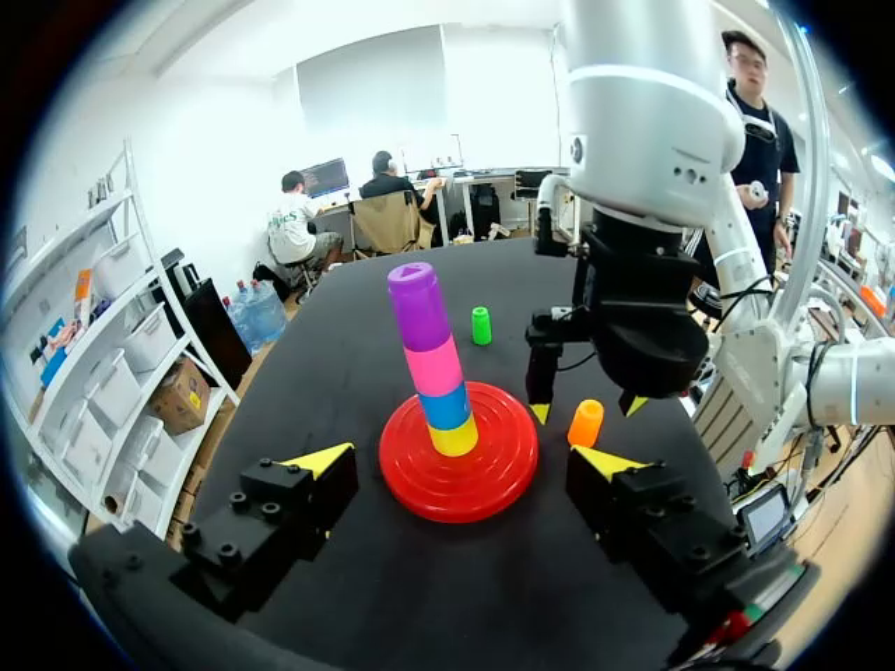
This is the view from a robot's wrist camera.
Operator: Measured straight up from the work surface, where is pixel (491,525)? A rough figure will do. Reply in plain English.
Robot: Its height is 0 centimeters.
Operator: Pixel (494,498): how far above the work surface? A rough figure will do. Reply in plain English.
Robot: It's 2 centimeters up.
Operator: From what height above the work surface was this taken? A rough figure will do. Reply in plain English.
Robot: It's 28 centimeters up.
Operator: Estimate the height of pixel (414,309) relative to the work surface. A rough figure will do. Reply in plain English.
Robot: Its height is 19 centimeters.
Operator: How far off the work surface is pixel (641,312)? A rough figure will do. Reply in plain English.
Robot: It's 19 centimeters up.
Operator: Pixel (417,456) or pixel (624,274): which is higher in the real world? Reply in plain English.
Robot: It's pixel (624,274).
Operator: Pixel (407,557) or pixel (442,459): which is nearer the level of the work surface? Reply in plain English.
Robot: Pixel (407,557) is lower.
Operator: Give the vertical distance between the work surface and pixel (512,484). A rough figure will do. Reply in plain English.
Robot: Its height is 2 centimeters.
